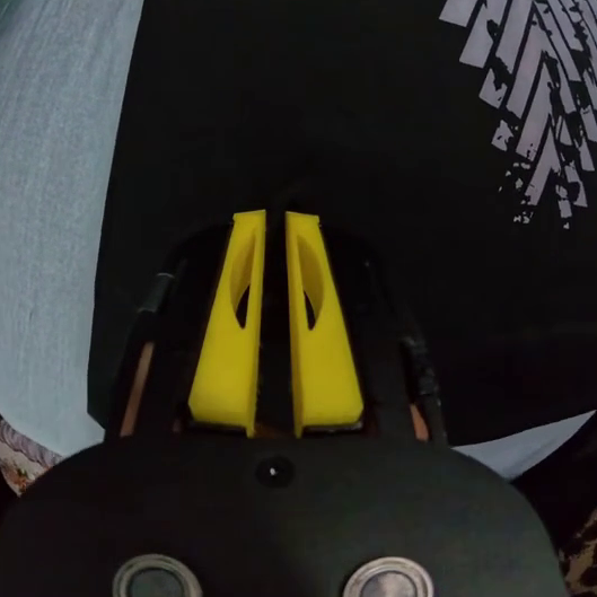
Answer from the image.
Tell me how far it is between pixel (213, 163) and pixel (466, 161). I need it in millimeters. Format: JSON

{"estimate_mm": 153}

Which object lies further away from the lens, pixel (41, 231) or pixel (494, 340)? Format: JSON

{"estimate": "pixel (494, 340)"}

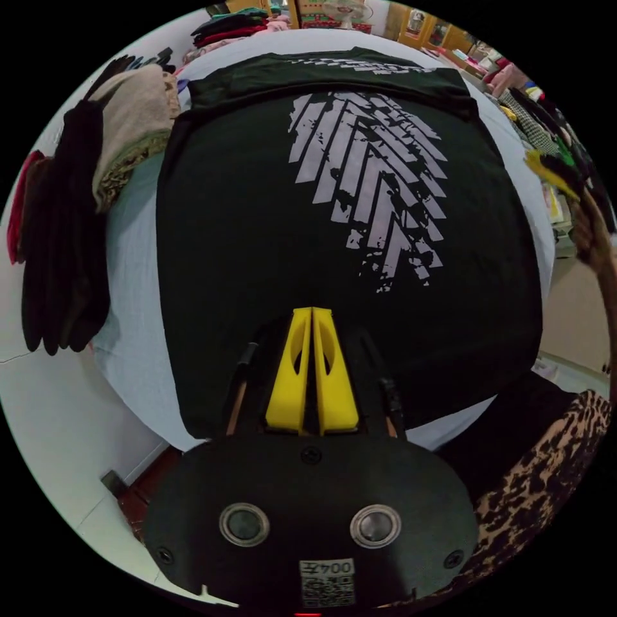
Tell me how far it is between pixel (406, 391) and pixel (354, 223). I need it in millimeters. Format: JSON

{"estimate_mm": 190}

